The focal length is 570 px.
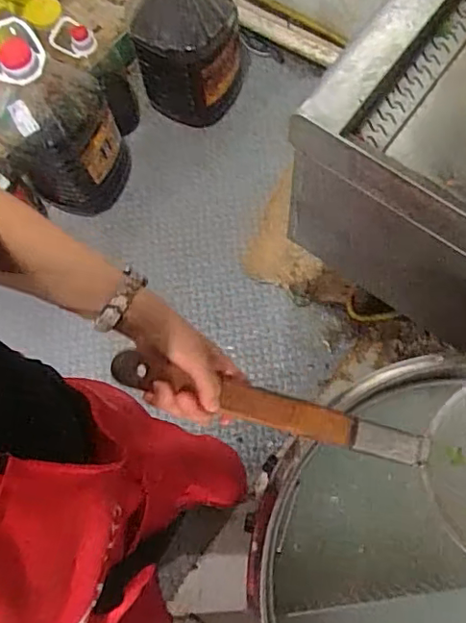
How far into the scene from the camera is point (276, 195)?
5.516ft

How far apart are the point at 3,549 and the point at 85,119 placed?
127.7cm

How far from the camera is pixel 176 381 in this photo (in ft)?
1.755

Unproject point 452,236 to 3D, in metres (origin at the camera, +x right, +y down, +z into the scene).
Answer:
(0.309, -0.105, 0.790)

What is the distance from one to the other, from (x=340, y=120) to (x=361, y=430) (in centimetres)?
43.5

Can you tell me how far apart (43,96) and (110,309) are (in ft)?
3.254

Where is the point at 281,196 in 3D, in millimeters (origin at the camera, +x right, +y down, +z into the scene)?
(143, -342, 1687)

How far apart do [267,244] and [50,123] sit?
65.1 cm

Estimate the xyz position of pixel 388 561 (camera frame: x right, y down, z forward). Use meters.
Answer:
(0.202, 0.324, 0.727)

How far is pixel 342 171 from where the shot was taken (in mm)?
824

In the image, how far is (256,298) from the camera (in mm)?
1580

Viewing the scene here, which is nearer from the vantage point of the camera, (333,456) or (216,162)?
(333,456)

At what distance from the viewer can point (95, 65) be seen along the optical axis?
5.380 feet

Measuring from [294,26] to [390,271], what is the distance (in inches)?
44.60

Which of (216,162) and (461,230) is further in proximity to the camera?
(216,162)

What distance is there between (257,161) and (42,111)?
0.634 meters

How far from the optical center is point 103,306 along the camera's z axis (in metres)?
0.527

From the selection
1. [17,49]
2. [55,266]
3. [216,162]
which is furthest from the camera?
[216,162]

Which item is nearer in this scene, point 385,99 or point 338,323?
point 385,99

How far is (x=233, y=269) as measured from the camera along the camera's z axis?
5.303 feet

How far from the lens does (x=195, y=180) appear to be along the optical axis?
5.613 feet

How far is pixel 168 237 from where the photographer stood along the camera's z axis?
1644mm

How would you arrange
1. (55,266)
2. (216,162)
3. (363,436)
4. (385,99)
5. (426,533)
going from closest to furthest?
(55,266)
(363,436)
(426,533)
(385,99)
(216,162)
